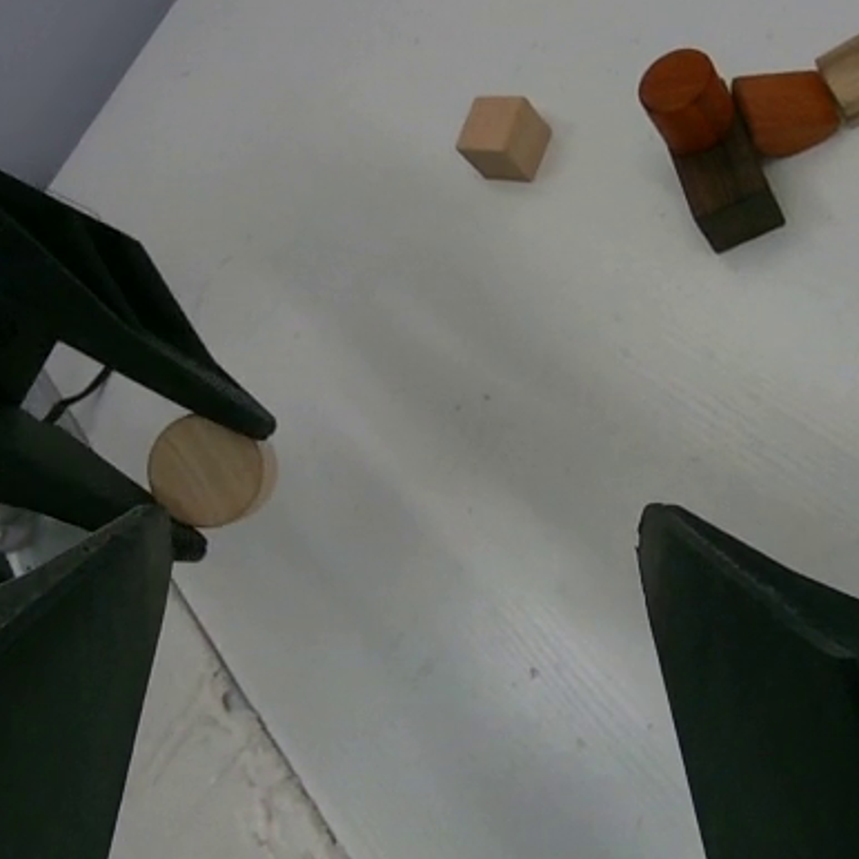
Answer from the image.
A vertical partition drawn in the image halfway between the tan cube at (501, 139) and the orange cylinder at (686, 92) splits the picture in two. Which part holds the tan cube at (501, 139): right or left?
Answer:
left
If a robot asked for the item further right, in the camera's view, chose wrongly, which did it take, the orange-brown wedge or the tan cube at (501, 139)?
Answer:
the tan cube
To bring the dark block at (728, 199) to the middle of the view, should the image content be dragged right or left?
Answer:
left
